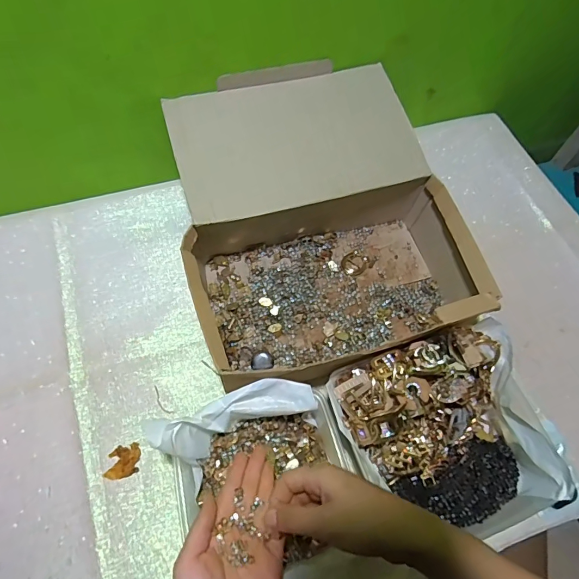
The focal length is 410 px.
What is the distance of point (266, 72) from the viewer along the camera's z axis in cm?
52.9

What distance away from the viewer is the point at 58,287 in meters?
0.543

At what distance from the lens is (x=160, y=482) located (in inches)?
17.58

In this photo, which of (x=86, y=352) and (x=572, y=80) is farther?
(x=572, y=80)

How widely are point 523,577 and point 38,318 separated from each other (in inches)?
22.15

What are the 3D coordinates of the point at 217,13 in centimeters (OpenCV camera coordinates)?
(-8.5, -32.6, 48.1)

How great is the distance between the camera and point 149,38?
48.8 centimetres

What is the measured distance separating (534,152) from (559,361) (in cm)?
57.9

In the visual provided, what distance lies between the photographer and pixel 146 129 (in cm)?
54.9

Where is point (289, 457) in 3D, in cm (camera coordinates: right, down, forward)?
(0.0, 17.3, 41.7)

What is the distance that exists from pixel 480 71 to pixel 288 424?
2.077ft

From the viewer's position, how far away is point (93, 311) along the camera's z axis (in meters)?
0.528

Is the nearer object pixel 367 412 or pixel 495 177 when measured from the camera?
pixel 367 412

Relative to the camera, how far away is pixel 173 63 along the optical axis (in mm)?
510

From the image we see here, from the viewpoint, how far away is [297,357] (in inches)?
20.14

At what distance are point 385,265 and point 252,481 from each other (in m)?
0.346

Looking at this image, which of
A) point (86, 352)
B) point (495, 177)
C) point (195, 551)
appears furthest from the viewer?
point (495, 177)

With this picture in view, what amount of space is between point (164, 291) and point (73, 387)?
0.158 m

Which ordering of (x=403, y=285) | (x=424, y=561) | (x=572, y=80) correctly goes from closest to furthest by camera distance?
(x=424, y=561), (x=403, y=285), (x=572, y=80)

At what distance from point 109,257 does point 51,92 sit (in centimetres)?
21.1

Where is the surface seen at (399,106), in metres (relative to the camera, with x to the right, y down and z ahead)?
(0.149, -0.249, 0.552)

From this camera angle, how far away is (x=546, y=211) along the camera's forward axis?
0.636 m
